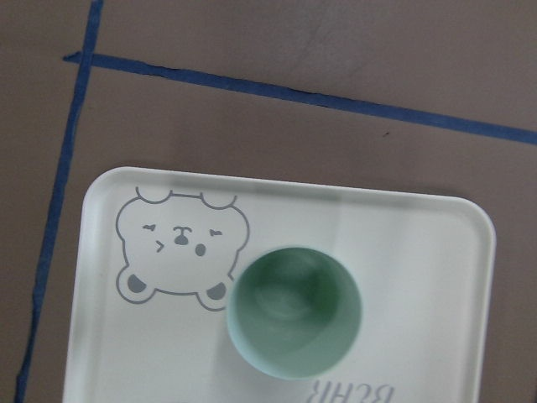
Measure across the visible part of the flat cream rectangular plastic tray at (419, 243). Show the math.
Real size ≈ 31.5 cm
Opposite edges: (75, 282), (486, 321)
Apparent size = √((486 - 75)² + (321 - 282)²) = 413 px
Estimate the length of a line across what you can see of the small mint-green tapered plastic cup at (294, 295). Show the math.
Real size ≈ 10.0 cm
Opposite edges: (294, 247), (294, 379)
Apparent size = 379 - 247 = 132 px
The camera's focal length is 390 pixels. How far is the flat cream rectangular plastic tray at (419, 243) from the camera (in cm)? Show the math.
Depth = focal length × real size / apparent size = 390 × 31.5 / 413 = 29.7 cm
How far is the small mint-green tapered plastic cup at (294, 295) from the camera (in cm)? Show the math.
Depth = focal length × real size / apparent size = 390 × 10.0 / 132 = 29.5 cm
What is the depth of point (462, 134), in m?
0.301
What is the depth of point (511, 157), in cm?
30.1
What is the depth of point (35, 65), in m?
0.302
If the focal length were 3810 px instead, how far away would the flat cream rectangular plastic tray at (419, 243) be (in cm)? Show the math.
Depth = focal length × real size / apparent size = 3810 × 31.5 / 413 = 290.6 cm
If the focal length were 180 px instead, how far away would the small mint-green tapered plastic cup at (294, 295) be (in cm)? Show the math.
Depth = focal length × real size / apparent size = 180 × 10.0 / 132 = 13.6 cm
